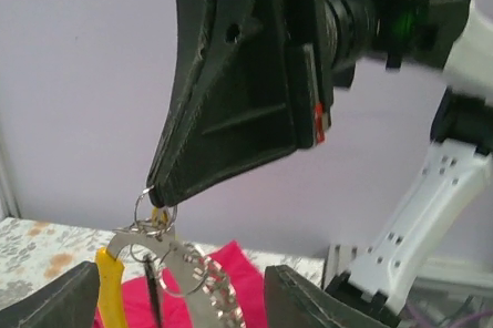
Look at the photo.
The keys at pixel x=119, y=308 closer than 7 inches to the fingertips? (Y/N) Y
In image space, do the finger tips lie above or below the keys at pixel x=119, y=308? above
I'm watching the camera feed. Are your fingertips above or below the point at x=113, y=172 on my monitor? below
